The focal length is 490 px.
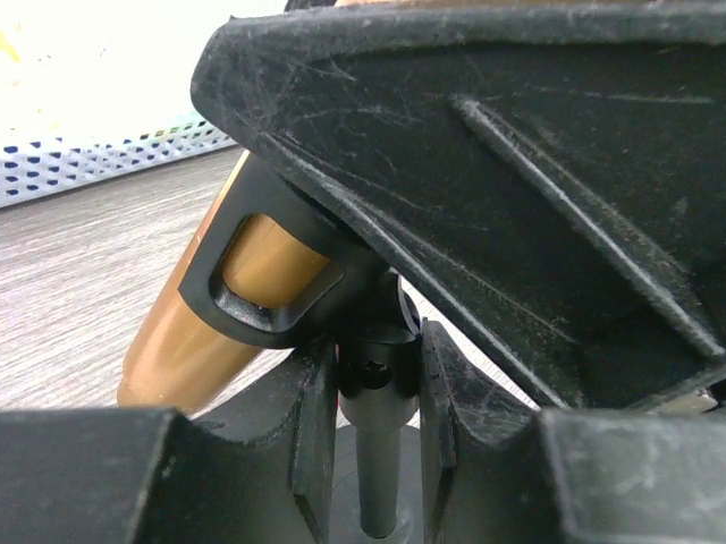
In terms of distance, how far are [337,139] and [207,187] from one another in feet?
1.065

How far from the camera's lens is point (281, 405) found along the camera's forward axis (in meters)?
0.084

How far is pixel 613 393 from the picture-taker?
0.238 ft

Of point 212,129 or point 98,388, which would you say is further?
point 212,129

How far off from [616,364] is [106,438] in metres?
0.069

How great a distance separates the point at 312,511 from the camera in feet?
0.279

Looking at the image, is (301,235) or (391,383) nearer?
(301,235)

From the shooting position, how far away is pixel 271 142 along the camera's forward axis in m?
0.069

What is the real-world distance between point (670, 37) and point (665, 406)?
0.049 meters

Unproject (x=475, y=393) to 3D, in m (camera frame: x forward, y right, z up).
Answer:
(0.089, 0.021, -0.022)

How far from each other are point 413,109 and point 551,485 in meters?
0.045

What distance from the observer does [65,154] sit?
0.914ft

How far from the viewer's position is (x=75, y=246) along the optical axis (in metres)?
0.300

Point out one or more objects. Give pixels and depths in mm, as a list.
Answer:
- clip (268,285): 102 mm

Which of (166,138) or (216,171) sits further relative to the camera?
(216,171)

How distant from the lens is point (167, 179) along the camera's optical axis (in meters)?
0.359

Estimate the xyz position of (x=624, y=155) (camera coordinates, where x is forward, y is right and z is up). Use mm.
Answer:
(57, 32, 14)

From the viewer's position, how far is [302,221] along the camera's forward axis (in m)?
0.085
